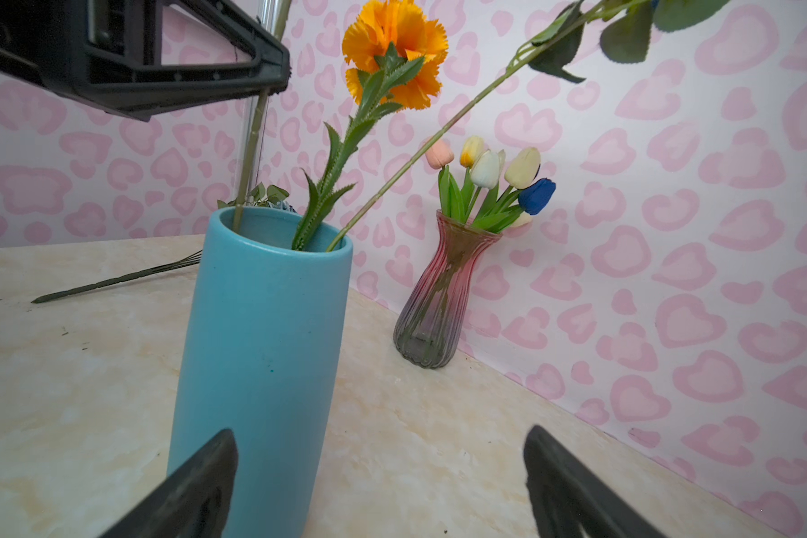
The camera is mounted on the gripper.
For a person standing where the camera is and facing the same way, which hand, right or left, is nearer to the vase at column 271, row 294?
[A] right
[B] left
[B]
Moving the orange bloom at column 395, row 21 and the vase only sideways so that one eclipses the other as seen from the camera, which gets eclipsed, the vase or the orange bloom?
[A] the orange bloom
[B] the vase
[A]
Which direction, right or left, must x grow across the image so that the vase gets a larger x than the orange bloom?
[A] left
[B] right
[A]
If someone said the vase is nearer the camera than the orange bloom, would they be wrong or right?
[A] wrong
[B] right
[B]
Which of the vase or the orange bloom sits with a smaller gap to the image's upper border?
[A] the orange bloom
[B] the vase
[A]
